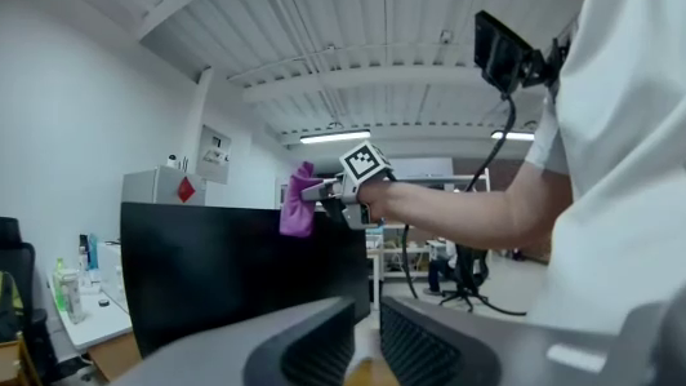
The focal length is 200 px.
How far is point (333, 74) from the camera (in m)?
1.968
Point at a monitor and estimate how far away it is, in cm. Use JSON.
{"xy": [235, 261], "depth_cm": 29.3}
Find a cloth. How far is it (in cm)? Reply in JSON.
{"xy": [295, 209], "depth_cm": 38.9}
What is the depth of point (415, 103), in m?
2.694
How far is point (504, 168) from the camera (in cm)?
468.2
